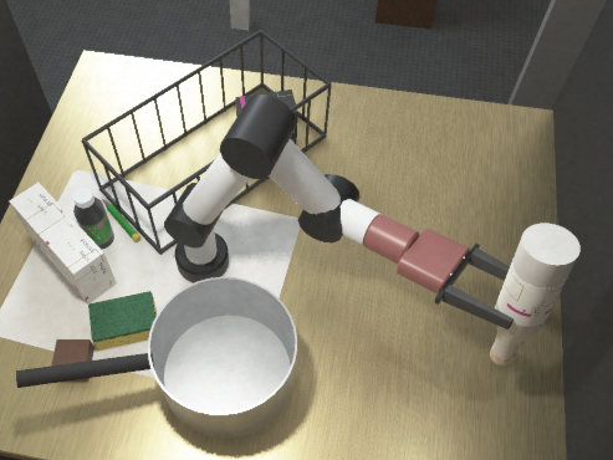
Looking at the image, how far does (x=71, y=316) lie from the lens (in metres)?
1.009

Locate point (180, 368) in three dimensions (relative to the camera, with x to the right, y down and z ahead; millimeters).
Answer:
(-187, 206, 966)

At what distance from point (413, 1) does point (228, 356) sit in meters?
2.082

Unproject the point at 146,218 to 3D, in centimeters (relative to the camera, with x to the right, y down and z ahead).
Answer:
(-27.5, -2.0, 111.6)

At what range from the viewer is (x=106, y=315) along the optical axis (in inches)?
38.19

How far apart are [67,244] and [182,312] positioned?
203mm

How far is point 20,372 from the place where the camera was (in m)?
0.807

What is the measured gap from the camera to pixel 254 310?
98.8 centimetres

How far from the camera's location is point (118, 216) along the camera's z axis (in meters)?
1.100

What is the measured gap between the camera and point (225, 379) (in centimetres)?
96.0

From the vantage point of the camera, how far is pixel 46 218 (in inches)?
39.11

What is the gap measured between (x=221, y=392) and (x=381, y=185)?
1.512ft

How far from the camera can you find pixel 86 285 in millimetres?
983

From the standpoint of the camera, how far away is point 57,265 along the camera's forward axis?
3.365 feet

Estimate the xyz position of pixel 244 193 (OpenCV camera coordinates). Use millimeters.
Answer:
(-109, -63, 1144)
